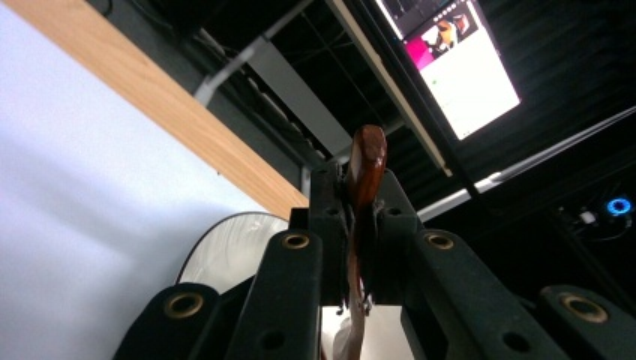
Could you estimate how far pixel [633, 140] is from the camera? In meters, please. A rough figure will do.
Approx. 1.26 m.
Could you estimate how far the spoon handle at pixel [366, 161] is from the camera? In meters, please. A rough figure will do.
Approx. 0.08 m.
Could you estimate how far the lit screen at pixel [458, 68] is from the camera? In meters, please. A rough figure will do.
Approx. 1.51 m.
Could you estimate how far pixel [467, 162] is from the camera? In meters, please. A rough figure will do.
Approx. 2.43 m.
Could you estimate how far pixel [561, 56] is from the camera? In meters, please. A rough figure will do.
Approx. 1.95 m.
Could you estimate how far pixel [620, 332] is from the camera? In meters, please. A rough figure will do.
Approx. 0.05 m.
